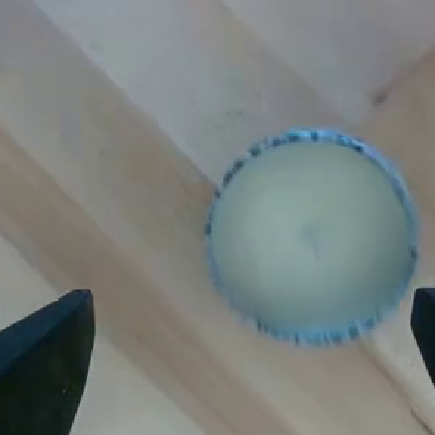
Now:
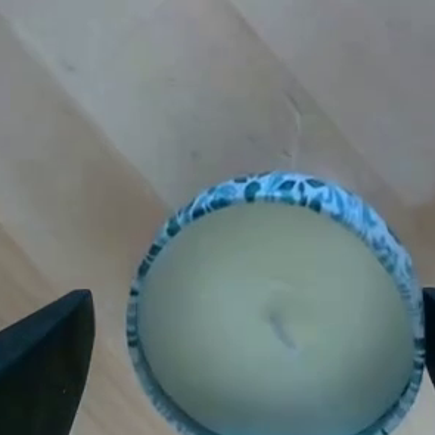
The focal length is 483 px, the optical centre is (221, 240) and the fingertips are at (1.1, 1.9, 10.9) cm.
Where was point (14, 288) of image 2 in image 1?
[66, 228]
